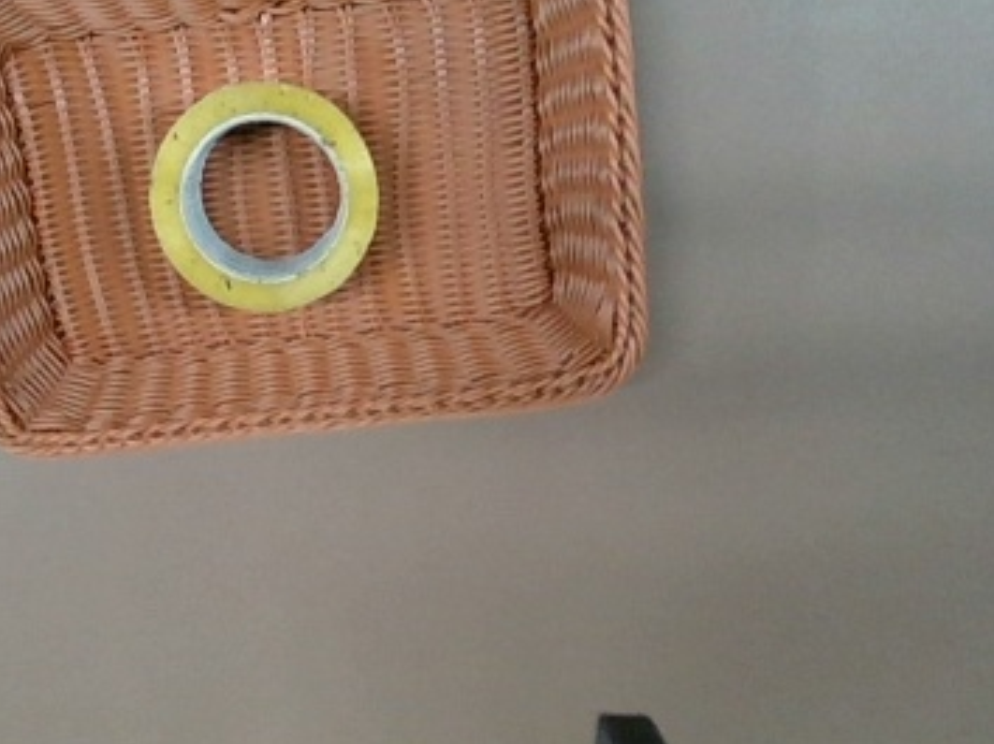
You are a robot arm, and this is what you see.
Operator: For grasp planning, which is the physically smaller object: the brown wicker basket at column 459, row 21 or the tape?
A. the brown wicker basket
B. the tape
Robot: B
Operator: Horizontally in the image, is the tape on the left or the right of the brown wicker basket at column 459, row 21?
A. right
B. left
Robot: B
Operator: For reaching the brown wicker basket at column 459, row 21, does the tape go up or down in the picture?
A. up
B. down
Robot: A
